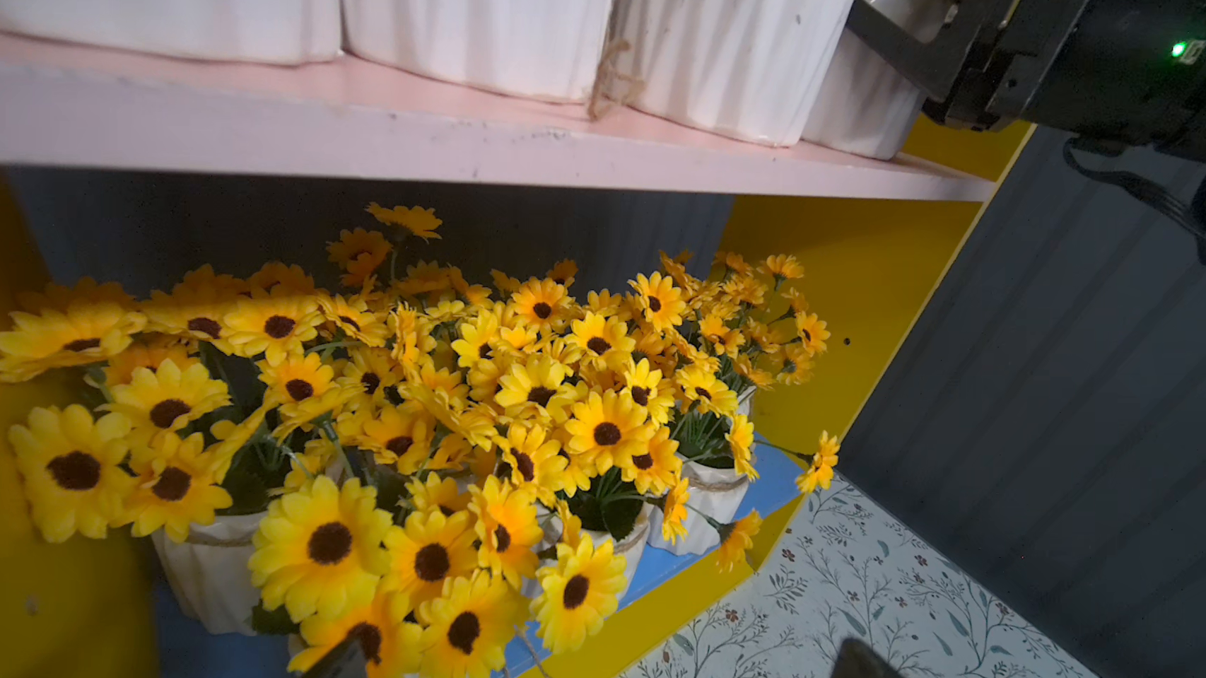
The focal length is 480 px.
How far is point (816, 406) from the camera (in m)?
0.454
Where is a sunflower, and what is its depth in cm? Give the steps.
Location: (71, 450)
Edge pixels: (67, 407), (76, 530)
Apparent size = sqrt((76 - 67)^2 + (530 - 407)^2) = 123 px
Physical size ≈ 3.5 cm
Distance from the camera = focal length * physical size / apparent size = 480 * 3.5 / 123 = 13.7 cm
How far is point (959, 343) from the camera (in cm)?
63.8
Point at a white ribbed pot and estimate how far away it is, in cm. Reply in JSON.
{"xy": [218, 14], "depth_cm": 8.5}
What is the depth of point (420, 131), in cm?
9.5
